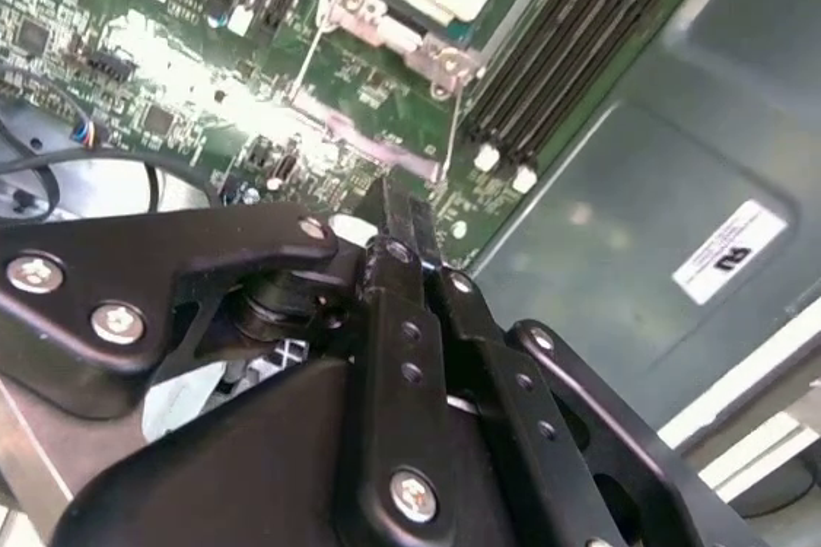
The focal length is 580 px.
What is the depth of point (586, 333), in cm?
19.8
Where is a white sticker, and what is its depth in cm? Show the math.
Position in the image: (751, 229)
Opposite edges: (687, 293), (769, 211)
Span in the image = √((769 − 687)² + (293 − 211)²) = 116 px
Actual span ≈ 3.1 cm
Depth = focal length × actual span / span in the image = 580 × 3.1 / 116 = 15.5 cm
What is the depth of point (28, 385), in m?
0.066
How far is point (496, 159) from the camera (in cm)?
24.7
